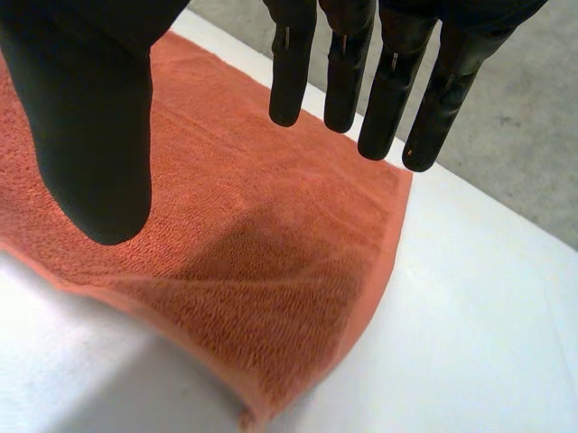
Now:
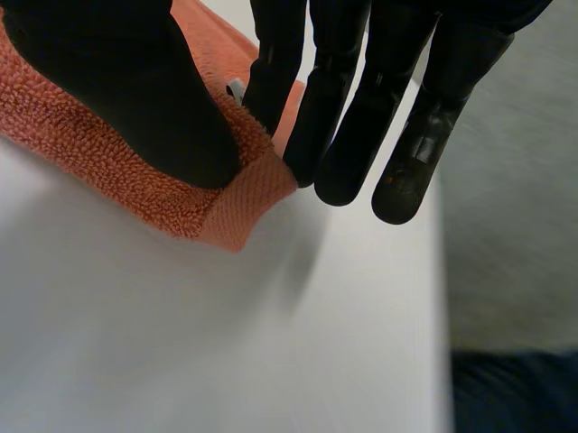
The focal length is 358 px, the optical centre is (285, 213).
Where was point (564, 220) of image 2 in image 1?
out of view
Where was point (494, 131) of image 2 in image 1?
out of view
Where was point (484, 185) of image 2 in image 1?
out of view
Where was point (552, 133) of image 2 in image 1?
out of view
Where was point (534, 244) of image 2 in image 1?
out of view
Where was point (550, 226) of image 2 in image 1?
out of view
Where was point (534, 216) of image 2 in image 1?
out of view
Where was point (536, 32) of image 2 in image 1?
out of view
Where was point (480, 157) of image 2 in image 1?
out of view
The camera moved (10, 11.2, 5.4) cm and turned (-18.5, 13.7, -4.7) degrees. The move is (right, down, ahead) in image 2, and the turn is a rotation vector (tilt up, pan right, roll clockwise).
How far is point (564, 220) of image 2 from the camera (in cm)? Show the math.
In image 1: out of view, so can't triangulate
Depth by eye: about 67.8 cm
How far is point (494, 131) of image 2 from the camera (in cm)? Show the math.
In image 1: out of view, so can't triangulate
Depth by eye: about 62.7 cm
